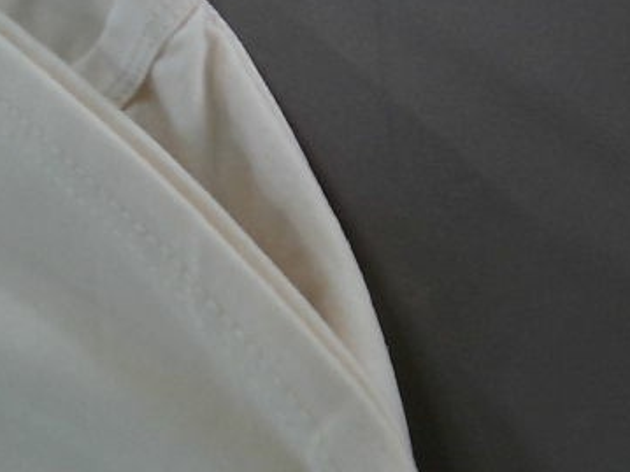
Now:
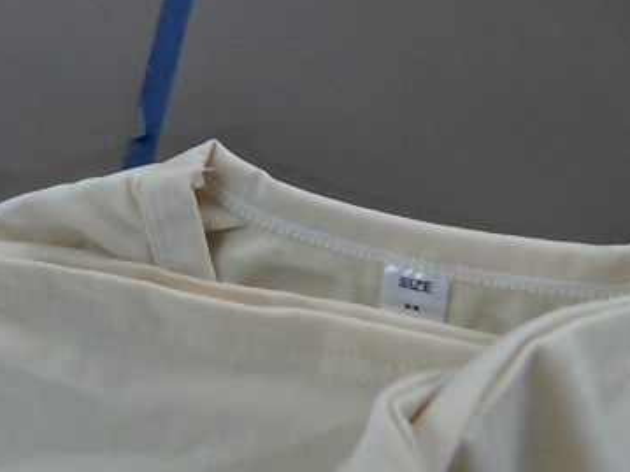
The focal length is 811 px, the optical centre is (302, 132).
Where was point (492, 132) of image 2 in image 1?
out of view
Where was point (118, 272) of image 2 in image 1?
out of view
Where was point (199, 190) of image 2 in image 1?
out of view
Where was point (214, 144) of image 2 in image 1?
out of view
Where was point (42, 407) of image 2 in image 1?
out of view
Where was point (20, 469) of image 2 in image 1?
out of view
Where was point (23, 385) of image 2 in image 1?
out of view
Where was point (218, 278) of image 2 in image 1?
out of view
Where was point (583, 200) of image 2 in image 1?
out of view
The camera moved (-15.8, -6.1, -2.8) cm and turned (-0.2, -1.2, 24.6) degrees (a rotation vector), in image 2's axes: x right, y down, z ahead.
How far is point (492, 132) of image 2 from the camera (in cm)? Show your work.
In image 1: out of view, so can't triangulate
Estimated depth: about 24.2 cm
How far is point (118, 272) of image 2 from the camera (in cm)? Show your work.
In image 1: out of view, so can't triangulate
Estimated depth: about 26.2 cm
